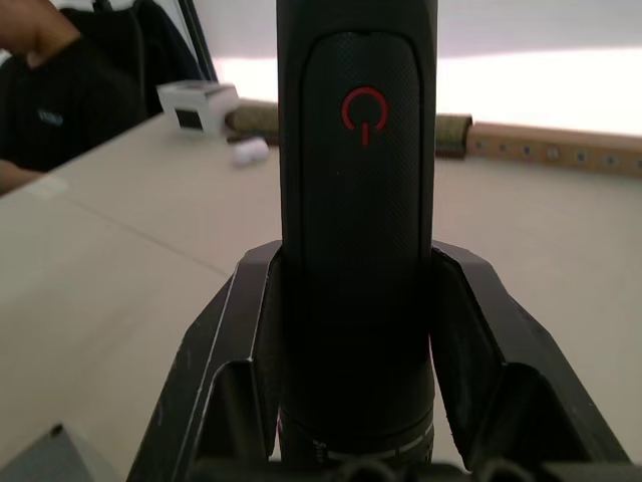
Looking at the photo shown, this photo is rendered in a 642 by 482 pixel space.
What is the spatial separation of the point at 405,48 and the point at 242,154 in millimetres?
519

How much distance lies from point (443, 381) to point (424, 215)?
0.034 meters

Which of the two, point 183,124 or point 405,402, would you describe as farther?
point 183,124

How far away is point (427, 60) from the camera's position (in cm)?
7.4

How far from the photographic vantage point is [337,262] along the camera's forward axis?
0.077 metres

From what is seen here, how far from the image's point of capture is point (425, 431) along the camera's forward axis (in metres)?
0.089

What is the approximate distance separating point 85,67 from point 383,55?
1.022m

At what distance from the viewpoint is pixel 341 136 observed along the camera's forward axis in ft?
0.239

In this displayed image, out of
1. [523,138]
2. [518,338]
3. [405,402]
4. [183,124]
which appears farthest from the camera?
[183,124]

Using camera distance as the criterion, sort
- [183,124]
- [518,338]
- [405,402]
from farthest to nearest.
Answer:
[183,124], [405,402], [518,338]

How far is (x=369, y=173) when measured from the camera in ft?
0.242

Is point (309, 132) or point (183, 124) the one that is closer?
point (309, 132)

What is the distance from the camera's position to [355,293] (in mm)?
77

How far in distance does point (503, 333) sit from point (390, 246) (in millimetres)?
26

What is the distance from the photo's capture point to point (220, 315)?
2.61 inches

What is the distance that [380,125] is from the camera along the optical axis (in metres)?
0.073

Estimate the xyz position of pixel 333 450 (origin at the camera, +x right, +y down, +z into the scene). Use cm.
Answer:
(0.3, 4.6, 8.5)

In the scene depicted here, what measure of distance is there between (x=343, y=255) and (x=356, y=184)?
0.046 feet

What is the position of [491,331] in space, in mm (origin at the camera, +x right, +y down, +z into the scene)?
(27, 15, 60)

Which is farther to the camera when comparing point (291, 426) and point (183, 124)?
point (183, 124)

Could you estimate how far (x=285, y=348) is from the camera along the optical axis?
0.085 m

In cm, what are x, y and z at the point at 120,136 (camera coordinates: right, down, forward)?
(-40.8, -21.0, 80.5)

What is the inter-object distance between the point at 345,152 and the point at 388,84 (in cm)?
1.4
